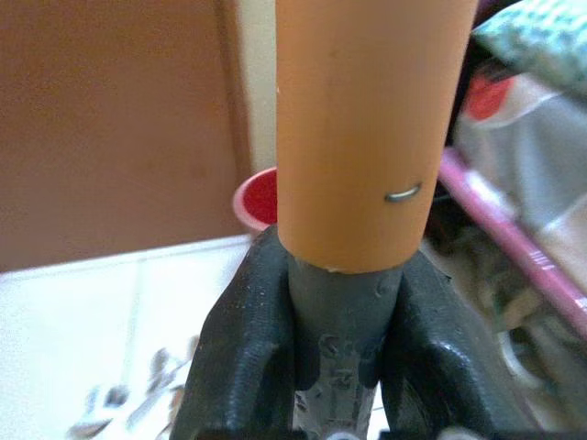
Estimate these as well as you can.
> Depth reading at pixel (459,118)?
About 84.6 cm.
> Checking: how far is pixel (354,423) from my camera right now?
Depth: 8.2 cm.
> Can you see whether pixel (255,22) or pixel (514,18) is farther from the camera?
I'd go with pixel (255,22).
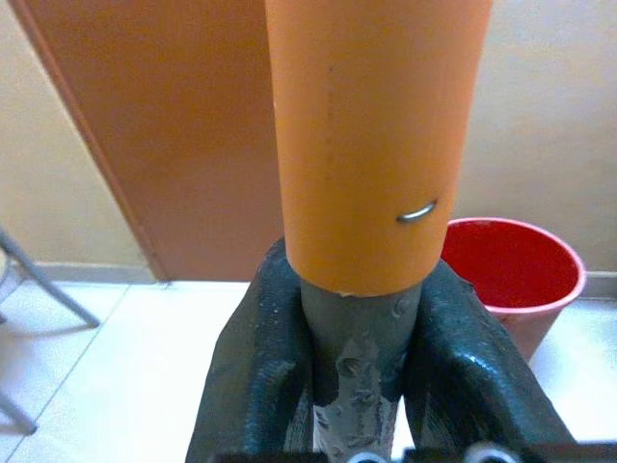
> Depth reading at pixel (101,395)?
About 94.3 cm.
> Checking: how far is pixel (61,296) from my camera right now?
Depth: 102.3 cm.
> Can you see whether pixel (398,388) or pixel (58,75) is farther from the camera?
I'd go with pixel (58,75).
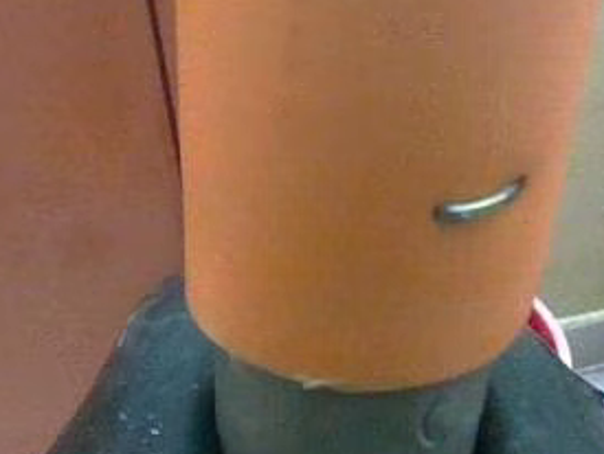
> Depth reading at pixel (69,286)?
About 84.1 cm.
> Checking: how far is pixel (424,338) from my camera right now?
Depth: 5.8 cm.
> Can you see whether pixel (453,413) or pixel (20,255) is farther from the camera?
I'd go with pixel (20,255).
